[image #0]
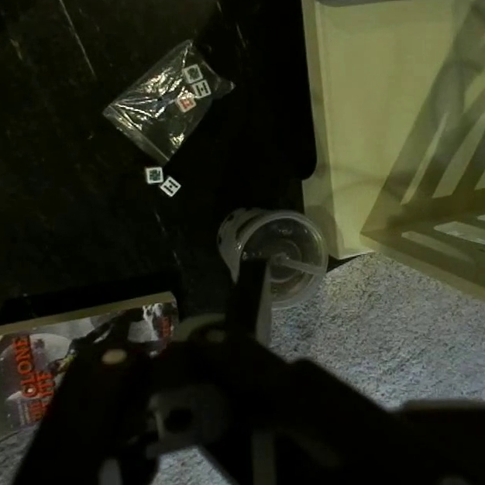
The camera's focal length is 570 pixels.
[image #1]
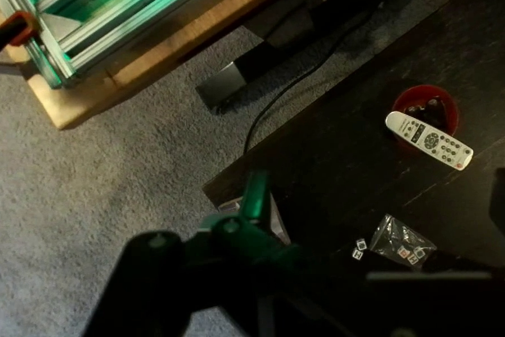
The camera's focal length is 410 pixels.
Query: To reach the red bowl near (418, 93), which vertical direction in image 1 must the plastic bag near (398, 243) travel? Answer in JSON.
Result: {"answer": "up"}
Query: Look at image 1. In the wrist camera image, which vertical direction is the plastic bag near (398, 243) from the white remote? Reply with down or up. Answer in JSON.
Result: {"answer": "down"}
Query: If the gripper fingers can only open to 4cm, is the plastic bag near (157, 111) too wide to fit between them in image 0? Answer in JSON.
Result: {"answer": true}
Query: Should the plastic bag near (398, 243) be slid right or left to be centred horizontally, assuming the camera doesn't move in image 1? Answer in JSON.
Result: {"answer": "left"}
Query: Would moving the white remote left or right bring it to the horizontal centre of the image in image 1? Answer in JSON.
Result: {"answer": "left"}
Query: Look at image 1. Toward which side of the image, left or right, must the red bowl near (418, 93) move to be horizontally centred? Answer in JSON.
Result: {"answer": "left"}
